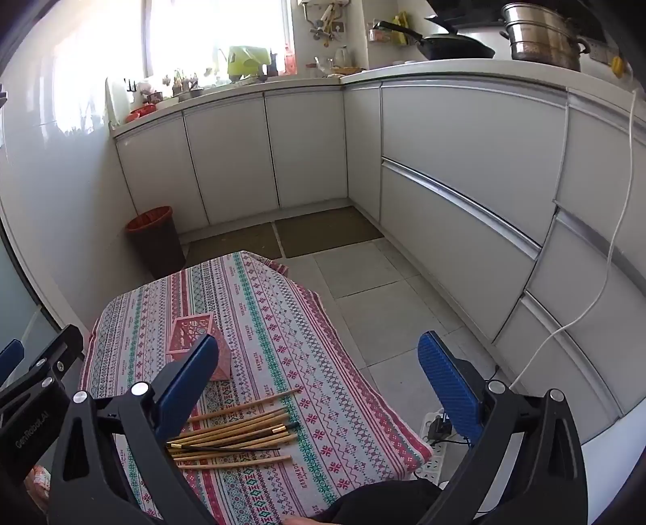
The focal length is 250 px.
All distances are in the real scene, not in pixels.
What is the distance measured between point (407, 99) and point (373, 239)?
70.5cm

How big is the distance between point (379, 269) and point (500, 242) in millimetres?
573

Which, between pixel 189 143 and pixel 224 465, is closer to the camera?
pixel 224 465

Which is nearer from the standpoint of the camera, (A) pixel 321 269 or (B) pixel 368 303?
(B) pixel 368 303

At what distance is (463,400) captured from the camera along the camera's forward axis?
7.1cm

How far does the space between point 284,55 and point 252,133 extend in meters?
0.851

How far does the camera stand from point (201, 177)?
1131 millimetres

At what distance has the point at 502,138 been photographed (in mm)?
388

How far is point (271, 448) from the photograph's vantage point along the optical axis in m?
0.293

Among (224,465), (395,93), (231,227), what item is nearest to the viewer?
(224,465)

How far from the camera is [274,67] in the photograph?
4.241ft

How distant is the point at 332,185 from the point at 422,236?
0.725 metres

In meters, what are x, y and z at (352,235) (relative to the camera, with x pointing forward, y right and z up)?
(1.260, 0.171, 0.161)

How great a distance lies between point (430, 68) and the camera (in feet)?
1.552

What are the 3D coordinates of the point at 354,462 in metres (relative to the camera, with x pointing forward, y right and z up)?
(0.269, 0.050, -0.275)

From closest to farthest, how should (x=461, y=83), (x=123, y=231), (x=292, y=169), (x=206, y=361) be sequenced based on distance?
(x=206, y=361)
(x=461, y=83)
(x=123, y=231)
(x=292, y=169)

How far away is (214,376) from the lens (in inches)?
14.96

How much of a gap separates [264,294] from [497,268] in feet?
1.934

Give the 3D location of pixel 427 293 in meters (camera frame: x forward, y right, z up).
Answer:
(0.891, 0.417, -0.101)

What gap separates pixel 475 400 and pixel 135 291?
2.653 ft

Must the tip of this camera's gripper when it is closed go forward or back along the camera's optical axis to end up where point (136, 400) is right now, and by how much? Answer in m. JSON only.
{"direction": "back", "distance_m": 0.071}

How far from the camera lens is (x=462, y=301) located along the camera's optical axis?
27.23 inches

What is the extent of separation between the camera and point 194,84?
48.33 inches

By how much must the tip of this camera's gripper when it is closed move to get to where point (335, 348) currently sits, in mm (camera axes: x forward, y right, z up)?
(312, 29, -113)

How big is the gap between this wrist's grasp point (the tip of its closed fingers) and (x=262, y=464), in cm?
29.9

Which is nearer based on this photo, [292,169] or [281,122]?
[281,122]

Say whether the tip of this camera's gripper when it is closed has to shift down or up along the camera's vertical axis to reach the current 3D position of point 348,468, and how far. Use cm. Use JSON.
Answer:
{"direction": "down", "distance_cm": 24.4}
